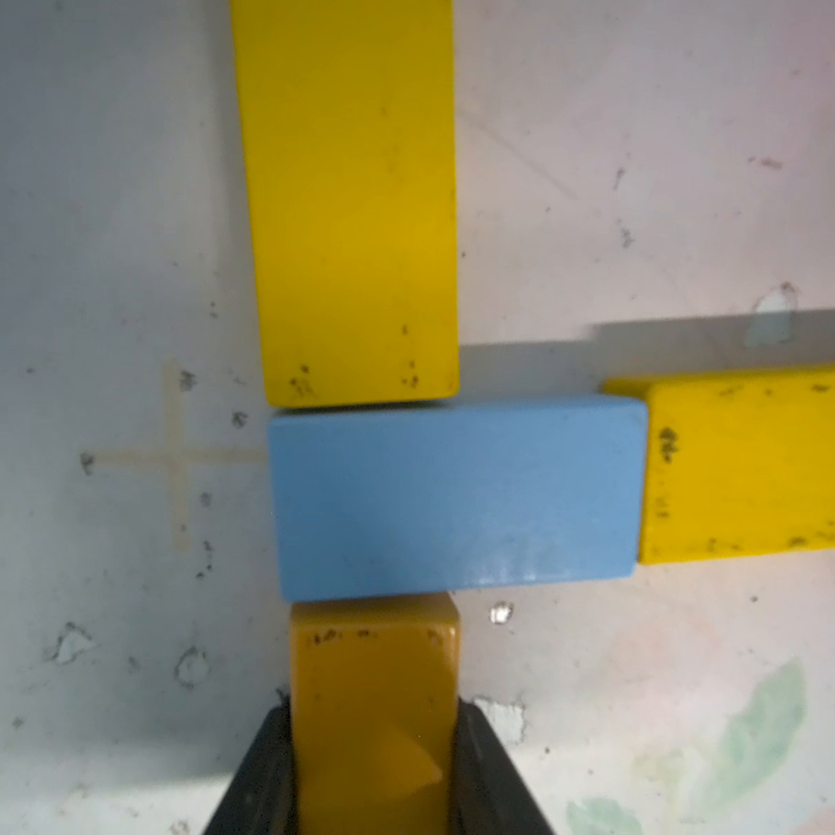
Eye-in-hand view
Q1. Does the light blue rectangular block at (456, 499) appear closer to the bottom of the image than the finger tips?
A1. No.

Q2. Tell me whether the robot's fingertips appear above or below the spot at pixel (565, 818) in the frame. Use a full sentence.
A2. The robot's fingertips appear above the spot at pixel (565, 818) in the frame.

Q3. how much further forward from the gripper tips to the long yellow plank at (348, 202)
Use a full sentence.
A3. The long yellow plank at (348, 202) lies ahead of the gripper tips, along the gripper axis, by 11 millimetres.

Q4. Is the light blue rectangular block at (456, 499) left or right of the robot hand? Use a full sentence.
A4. The side of the gripper that the light blue rectangular block at (456, 499) is on is the right.

